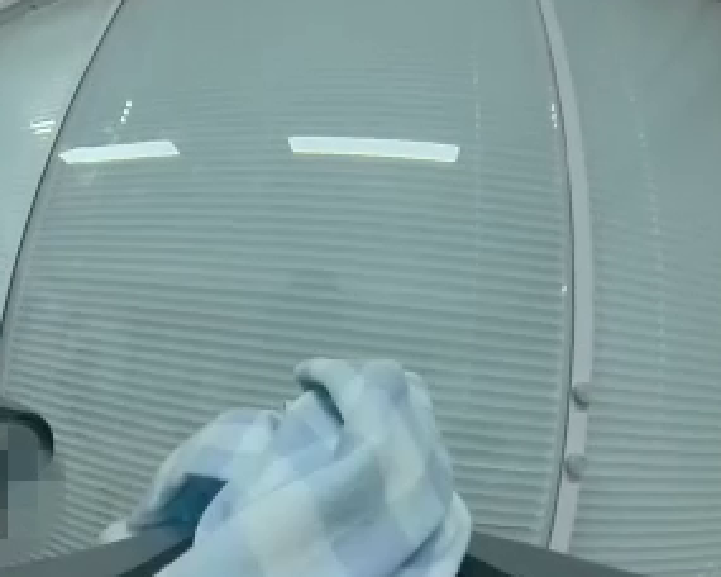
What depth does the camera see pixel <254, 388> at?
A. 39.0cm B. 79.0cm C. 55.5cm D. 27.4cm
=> C.
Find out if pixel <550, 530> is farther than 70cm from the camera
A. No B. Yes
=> A.
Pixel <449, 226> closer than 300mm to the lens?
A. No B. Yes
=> A.
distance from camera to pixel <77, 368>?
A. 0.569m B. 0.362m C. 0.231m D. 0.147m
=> A.
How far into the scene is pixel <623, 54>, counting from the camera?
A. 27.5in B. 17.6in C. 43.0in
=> A.
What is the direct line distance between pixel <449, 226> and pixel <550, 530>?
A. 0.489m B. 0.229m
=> A.
